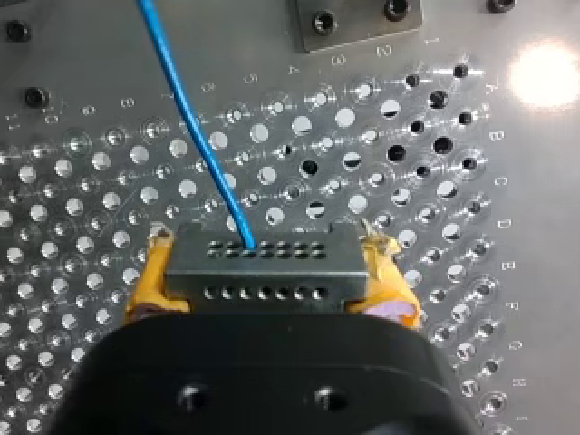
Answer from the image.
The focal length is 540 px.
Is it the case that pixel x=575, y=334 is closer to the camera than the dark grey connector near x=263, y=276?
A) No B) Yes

A) No

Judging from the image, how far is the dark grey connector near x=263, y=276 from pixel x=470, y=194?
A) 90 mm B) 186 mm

B) 186 mm

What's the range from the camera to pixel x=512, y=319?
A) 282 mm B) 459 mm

A) 282 mm

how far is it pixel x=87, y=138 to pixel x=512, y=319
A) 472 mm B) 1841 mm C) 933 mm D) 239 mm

D) 239 mm

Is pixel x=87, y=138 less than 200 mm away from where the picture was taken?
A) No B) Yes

A) No

